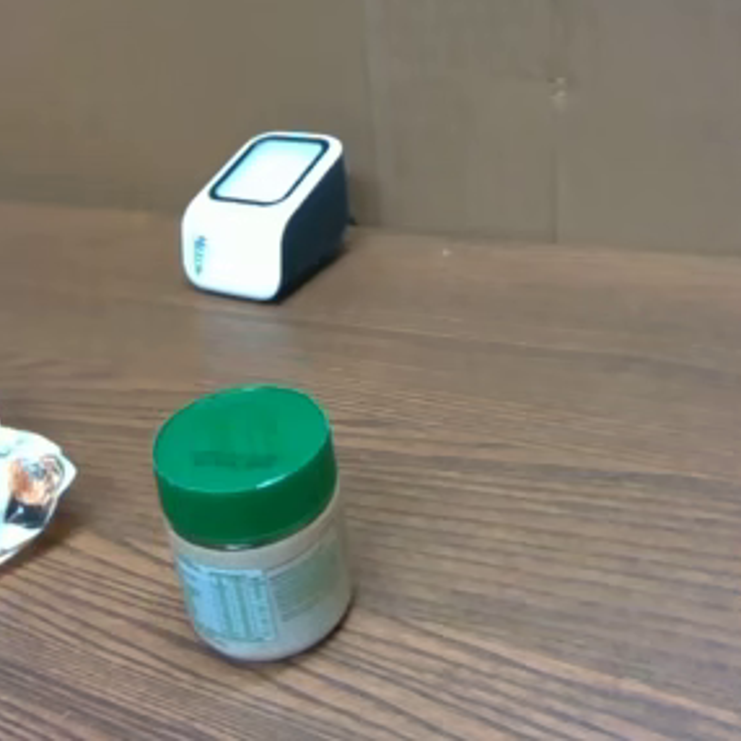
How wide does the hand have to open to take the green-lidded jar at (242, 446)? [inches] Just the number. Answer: 2.4
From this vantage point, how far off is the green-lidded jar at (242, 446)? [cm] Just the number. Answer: 30.5
